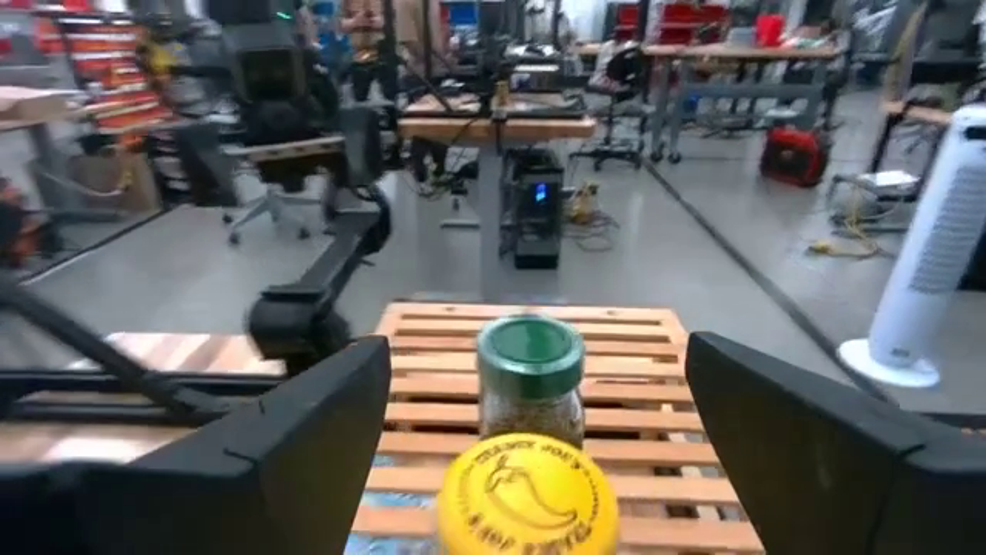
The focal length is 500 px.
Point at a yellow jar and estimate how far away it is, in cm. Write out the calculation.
Location: (526, 495)
Opposite edges: (439, 494), (612, 494)
Apparent size = 612 − 439 = 173 px
Actual size ≈ 4.8 cm
Distance from the camera = focal length × actual size ÷ apparent size = 500 × 4.8 ÷ 173 = 13.9 cm
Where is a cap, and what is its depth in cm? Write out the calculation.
Location: (529, 346)
Opposite edges: (478, 356), (583, 356)
Apparent size = 583 − 478 = 105 px
Actual size ≈ 4.1 cm
Distance from the camera = focal length × actual size ÷ apparent size = 500 × 4.1 ÷ 105 = 19.5 cm
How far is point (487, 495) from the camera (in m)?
0.13
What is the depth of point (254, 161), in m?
0.37
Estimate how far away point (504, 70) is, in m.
2.06
